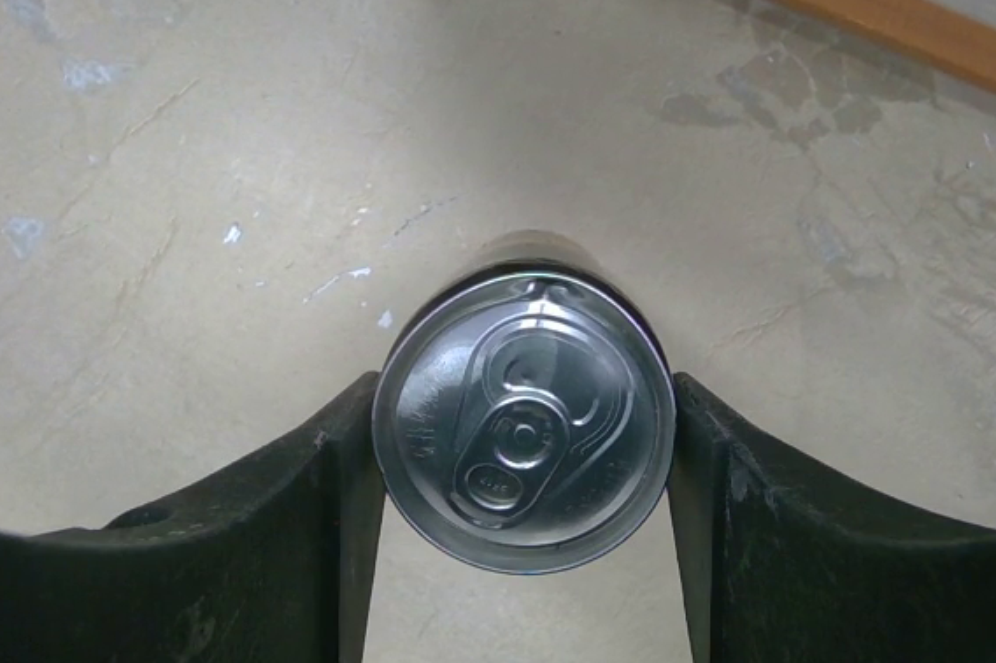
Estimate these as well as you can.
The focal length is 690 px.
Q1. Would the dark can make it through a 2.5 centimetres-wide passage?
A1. nope

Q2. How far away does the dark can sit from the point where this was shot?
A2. roughly 11.7 centimetres

